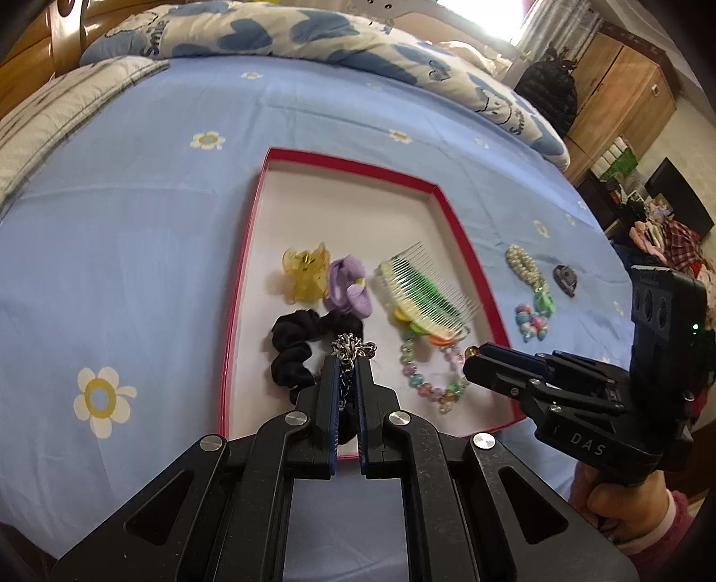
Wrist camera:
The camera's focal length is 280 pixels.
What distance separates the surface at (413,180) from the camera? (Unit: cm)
31.3 cm, roughly.

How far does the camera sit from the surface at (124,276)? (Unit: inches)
I'd say 6.2 in.

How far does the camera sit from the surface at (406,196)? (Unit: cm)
Approximately 32.1 cm.

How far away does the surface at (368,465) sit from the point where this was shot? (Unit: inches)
Approximately 2.6 in.

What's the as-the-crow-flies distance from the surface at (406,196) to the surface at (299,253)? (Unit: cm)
The distance is about 19.3 cm.

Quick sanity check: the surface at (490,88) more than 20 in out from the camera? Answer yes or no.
Yes

